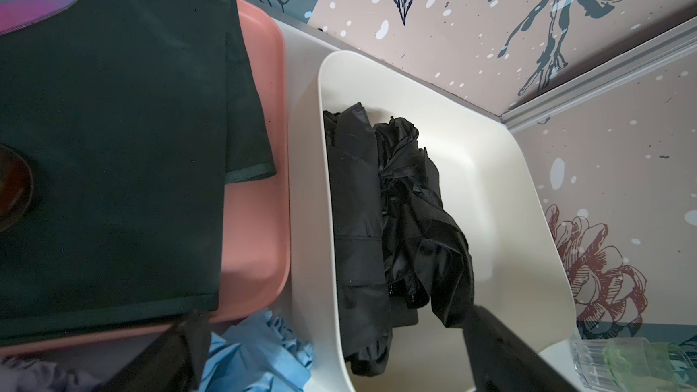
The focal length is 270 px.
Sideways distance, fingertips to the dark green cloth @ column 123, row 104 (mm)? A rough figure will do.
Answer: 144 to the left
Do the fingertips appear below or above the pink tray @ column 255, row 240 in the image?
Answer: below
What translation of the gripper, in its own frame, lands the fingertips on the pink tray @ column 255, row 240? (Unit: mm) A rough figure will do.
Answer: 64 to the left, 55 down and 101 forward
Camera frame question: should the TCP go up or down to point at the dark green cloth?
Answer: up
